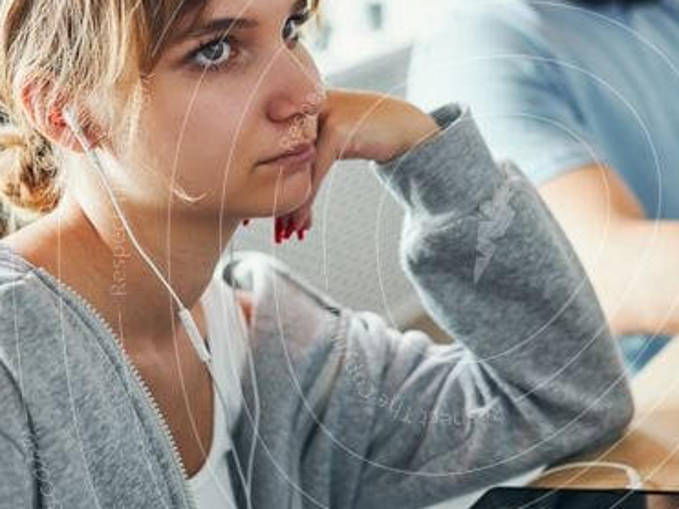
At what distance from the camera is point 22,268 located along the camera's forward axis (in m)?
0.57

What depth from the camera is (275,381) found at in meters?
0.68

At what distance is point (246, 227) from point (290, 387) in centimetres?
8

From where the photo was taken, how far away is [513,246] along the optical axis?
2.12 ft

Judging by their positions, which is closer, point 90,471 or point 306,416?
point 90,471

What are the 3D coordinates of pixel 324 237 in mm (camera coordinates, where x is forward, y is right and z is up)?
(709, -7, 9)

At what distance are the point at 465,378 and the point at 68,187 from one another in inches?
8.0

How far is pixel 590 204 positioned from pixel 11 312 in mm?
305

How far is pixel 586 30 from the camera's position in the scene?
2.41 ft

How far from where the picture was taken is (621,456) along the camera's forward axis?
2.00 feet

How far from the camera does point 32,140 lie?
0.62 m

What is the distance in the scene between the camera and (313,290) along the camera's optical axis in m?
0.71

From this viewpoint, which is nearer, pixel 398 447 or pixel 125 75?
pixel 125 75

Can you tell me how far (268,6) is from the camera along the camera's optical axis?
0.58m

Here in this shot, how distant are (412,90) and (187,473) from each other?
212 mm

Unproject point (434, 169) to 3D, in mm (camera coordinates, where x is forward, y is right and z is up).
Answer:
(646, 44, 39)

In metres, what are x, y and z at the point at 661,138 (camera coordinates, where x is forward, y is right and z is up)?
(0.75, 0.17, 0.06)

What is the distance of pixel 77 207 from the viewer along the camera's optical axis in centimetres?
62

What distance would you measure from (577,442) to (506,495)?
53 millimetres

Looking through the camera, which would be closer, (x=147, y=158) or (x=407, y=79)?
(x=147, y=158)

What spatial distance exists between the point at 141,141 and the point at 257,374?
14 centimetres
